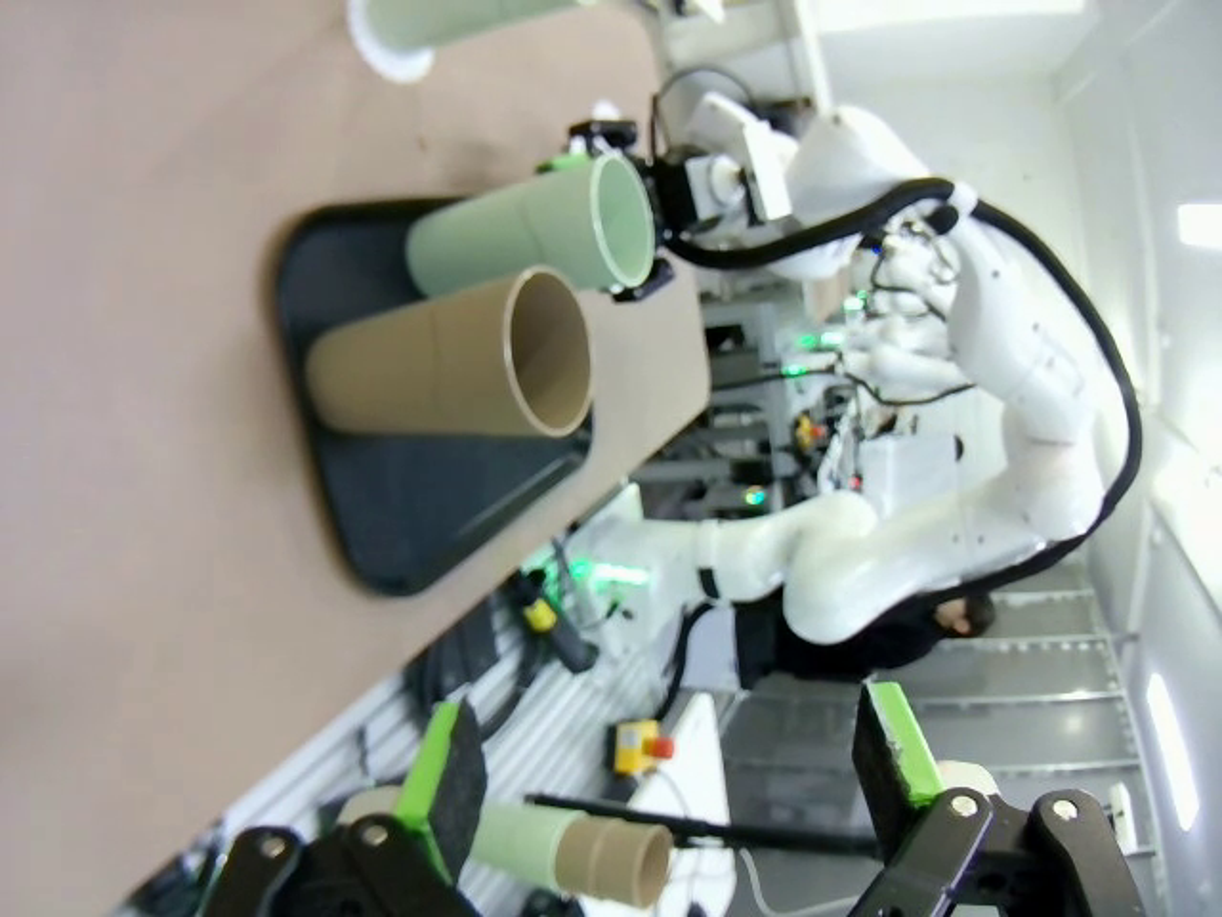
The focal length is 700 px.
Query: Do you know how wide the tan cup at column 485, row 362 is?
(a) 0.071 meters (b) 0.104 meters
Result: a
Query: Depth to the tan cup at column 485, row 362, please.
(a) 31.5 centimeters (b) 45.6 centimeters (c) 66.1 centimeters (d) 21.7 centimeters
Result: a
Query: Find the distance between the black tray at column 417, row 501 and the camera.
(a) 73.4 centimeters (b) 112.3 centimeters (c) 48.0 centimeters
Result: c
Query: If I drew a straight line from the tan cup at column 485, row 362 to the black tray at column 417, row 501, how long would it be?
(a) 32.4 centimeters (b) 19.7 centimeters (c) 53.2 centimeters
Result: b
